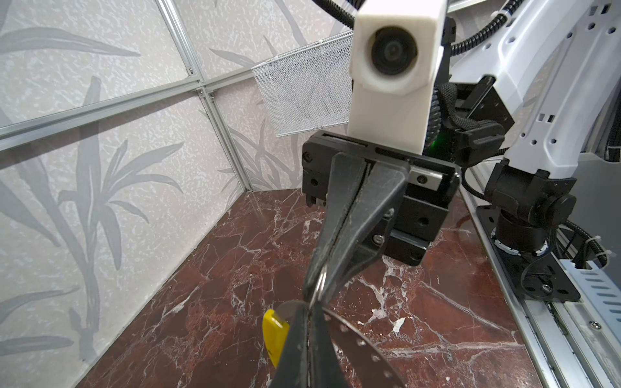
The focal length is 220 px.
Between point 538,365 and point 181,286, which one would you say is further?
point 181,286

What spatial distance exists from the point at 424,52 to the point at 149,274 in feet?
2.31

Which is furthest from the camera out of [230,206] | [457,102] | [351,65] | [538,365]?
[230,206]

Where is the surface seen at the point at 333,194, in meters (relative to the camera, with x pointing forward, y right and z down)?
(0.123, 0.013, 0.001)

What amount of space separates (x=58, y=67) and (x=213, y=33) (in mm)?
367

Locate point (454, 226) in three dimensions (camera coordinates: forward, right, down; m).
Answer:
(0.457, 0.305, 0.066)

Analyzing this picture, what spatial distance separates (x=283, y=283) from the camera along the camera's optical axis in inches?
18.10

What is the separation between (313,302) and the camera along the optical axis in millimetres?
92

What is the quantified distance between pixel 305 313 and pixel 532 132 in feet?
1.25

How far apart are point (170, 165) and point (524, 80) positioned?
0.75 metres

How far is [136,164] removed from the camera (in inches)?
21.88

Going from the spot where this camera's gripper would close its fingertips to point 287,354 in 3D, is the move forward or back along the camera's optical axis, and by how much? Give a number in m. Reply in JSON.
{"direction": "back", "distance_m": 0.027}

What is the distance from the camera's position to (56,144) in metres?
0.42

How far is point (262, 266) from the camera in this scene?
1.677 ft

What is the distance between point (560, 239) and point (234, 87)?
862 millimetres

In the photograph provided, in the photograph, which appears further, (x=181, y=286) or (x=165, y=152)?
(x=165, y=152)

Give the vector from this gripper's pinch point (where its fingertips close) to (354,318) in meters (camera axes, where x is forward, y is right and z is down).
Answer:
(0.270, 0.075, 0.146)

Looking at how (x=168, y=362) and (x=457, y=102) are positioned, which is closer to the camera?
(x=457, y=102)

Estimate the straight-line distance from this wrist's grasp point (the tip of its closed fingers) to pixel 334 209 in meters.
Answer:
0.05

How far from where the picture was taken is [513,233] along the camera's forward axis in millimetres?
349

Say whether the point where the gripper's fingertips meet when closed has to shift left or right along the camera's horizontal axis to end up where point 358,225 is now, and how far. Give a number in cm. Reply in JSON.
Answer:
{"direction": "right", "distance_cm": 2.5}

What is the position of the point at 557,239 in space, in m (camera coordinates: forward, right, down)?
(0.382, 0.436, 0.077)

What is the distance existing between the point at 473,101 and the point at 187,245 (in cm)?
72.2

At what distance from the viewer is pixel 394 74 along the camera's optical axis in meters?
0.10

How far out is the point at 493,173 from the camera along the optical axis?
33.9cm

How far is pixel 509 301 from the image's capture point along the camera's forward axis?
1.055 feet

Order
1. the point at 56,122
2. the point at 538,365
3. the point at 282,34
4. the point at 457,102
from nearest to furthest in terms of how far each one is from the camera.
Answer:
the point at 457,102 < the point at 538,365 < the point at 56,122 < the point at 282,34
